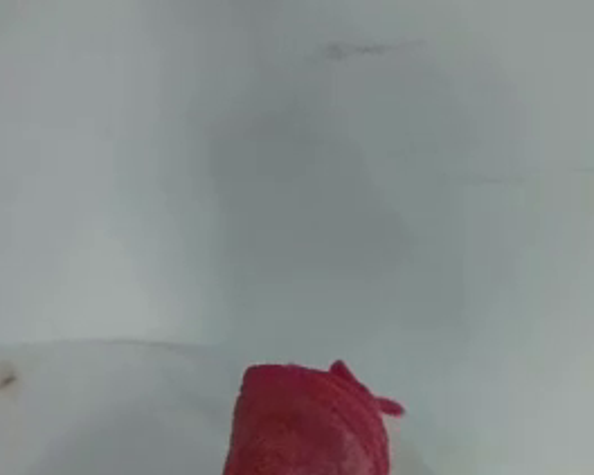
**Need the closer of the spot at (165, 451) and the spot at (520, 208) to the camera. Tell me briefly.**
Pretty sure it's the spot at (165, 451).

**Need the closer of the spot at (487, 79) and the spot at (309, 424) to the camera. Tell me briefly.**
Pretty sure it's the spot at (309, 424).

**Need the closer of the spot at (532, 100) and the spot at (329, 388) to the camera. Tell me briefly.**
Pretty sure it's the spot at (329, 388).

